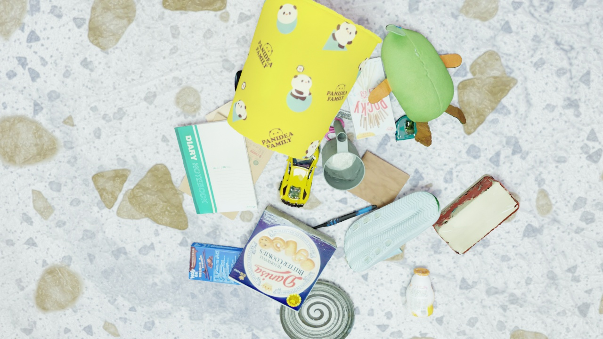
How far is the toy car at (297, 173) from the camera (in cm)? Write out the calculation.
Opposite edges: (316, 148), (302, 206)
Physical span ≈ 13.2 cm
Span in pixels = sqrt((316 - 302)^2 + (206 - 148)^2) = 60 px
Focal length ≈ 430 px
Distance from the camera = focal length * physical span / span in pixels = 430 * 13.2 / 60 = 94.6 cm
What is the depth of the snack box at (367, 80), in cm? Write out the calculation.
Opposite edges: (364, 62), (380, 135)
Physical span ≈ 15.6 cm
Span in pixels = sqrt((380 - 364)^2 + (135 - 62)^2) = 75 px
Distance from the camera = focal length * physical span / span in pixels = 430 * 15.6 / 75 = 89.4 cm
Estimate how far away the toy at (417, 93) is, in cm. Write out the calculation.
Opposite edges: (418, 32), (418, 142)
Physical span ≈ 22.0 cm
Span in pixels = 142 - 32 = 110 px
Distance from the camera = focal length * physical span / span in pixels = 430 * 22.0 / 110 = 86.0 cm
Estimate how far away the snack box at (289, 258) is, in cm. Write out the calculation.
Opposite edges: (303, 223), (264, 295)
Physical span ≈ 18.4 cm
Span in pixels = sqrt((303 - 264)^2 + (295 - 223)^2) = 82 px
Distance from the camera = focal length * physical span / span in pixels = 430 * 18.4 / 82 = 96.5 cm
